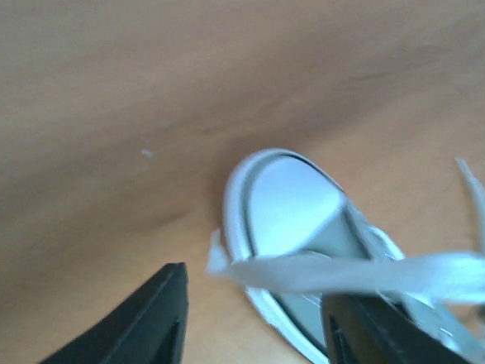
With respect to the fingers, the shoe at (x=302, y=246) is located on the right.
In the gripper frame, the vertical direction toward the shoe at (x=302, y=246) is down.
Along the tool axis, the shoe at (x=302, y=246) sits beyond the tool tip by 7.4 cm.
